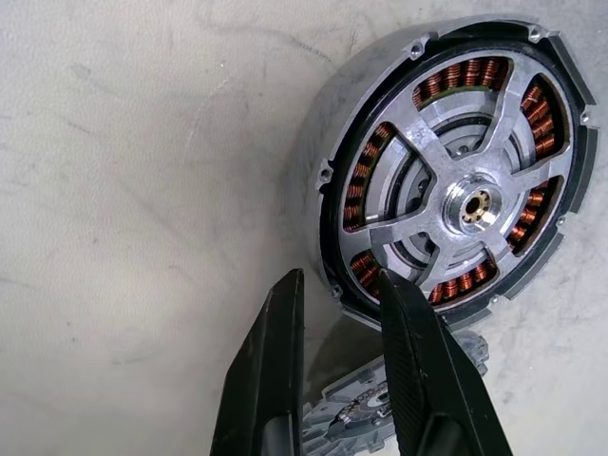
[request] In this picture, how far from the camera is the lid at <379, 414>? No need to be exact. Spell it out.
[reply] fourteen centimetres
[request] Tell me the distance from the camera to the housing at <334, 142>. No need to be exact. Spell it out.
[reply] nine centimetres
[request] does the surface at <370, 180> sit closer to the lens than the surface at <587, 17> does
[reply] yes
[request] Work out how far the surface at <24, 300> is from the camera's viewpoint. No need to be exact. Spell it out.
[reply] eleven centimetres
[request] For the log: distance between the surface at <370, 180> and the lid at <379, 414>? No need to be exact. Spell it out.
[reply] nine centimetres
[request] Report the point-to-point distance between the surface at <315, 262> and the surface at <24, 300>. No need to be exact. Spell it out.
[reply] nine centimetres
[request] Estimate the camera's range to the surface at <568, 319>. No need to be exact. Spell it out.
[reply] twenty centimetres
